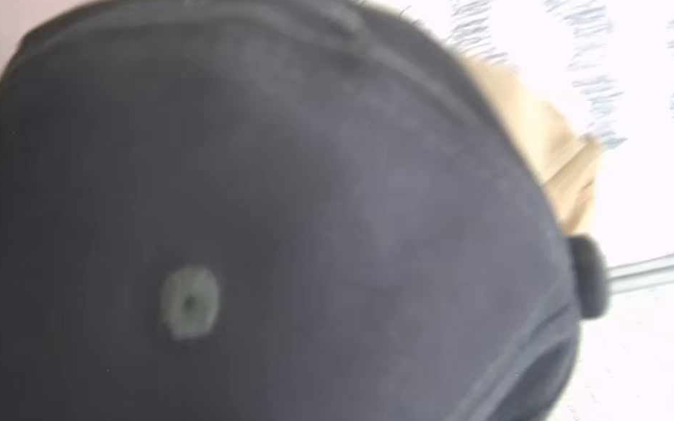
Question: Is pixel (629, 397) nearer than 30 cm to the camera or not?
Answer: no

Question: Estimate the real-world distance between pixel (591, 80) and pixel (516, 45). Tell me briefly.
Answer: 7.8 cm or so.

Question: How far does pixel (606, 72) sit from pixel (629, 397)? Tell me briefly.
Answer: Just about 55.8 cm.

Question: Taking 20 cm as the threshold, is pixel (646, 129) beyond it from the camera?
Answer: yes

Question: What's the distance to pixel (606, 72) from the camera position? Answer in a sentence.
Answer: It's about 37.8 cm away.

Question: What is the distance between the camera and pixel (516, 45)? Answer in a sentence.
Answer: It's 34.1 cm away.

